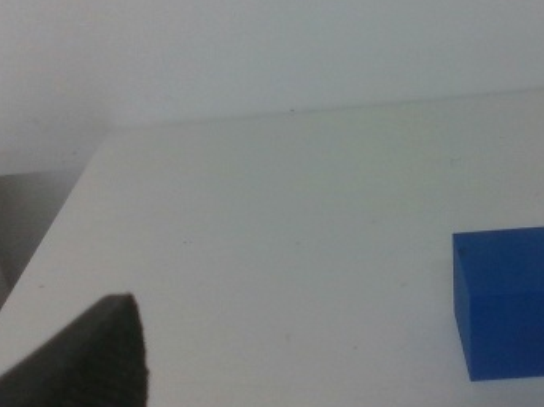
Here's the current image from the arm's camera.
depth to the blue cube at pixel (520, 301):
32 cm
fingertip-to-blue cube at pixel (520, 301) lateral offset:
right by 7 cm
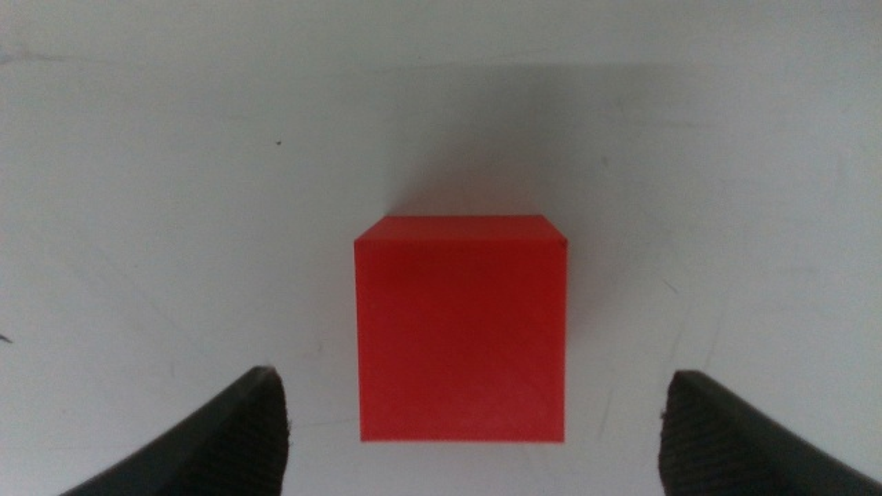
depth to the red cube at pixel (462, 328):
15 cm
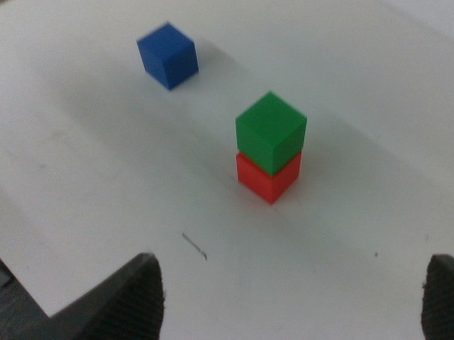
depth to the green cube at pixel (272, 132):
41 cm
